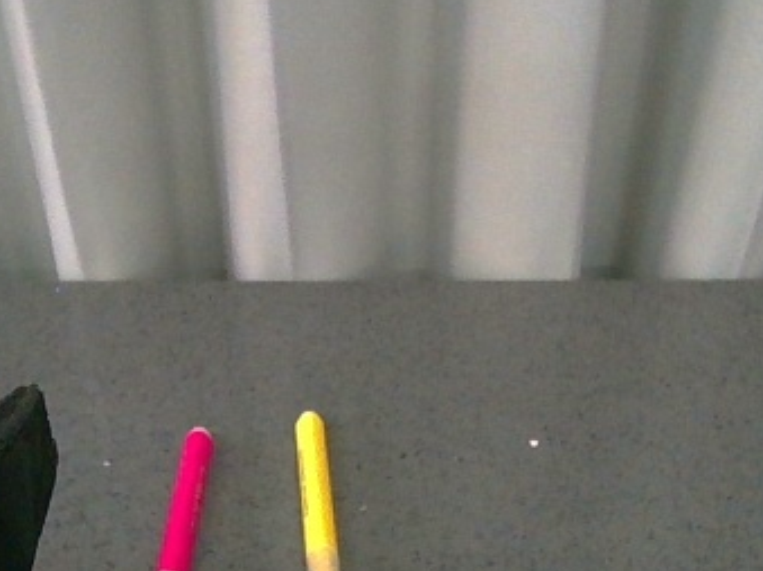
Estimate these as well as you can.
The hand-frame displacement from the fingertips to the yellow marker is 0.016 metres left, 0.281 metres down and 0.234 metres forward.
The distance separating the pink pen from the fingertips is 0.366 metres.
